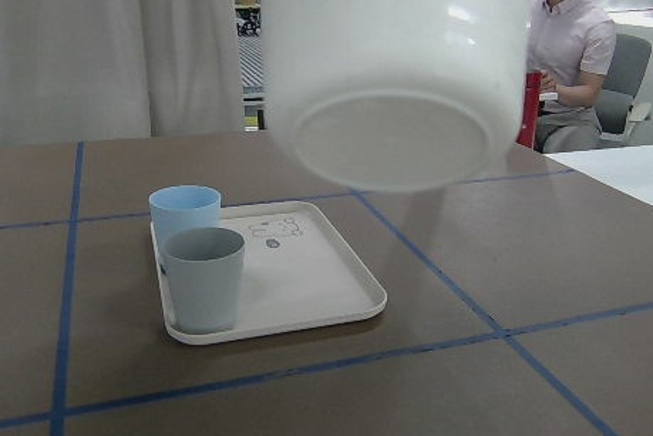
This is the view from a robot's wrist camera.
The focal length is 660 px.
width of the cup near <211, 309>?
about 6.7 cm
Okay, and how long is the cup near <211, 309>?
about 9.9 cm
